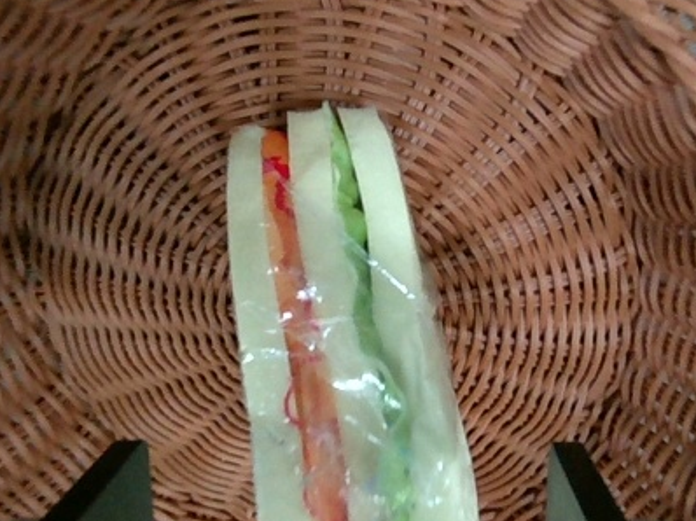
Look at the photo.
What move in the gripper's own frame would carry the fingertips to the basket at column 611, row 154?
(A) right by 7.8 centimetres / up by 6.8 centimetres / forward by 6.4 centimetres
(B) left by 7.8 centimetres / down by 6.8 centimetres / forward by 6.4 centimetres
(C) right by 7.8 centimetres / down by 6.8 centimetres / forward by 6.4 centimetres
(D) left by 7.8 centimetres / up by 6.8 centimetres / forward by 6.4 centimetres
A

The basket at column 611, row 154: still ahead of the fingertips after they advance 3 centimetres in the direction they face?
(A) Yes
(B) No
A

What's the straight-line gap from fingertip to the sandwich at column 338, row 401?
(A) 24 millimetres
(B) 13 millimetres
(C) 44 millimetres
B

